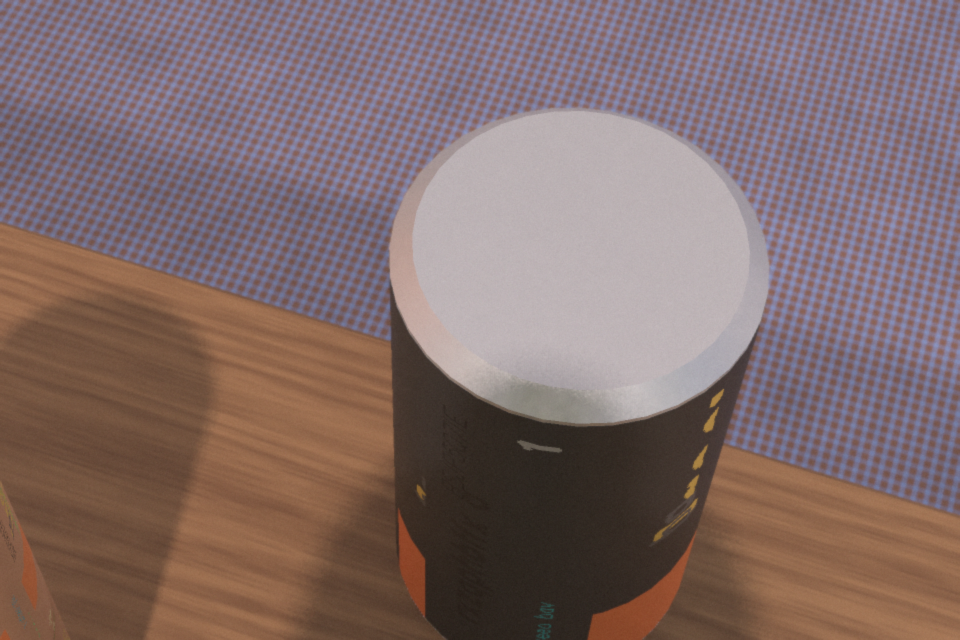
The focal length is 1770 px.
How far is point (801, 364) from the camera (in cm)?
144.0
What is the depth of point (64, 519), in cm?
40.7
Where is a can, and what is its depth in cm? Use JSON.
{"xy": [564, 370], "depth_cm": 29.0}
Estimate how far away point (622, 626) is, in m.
0.37
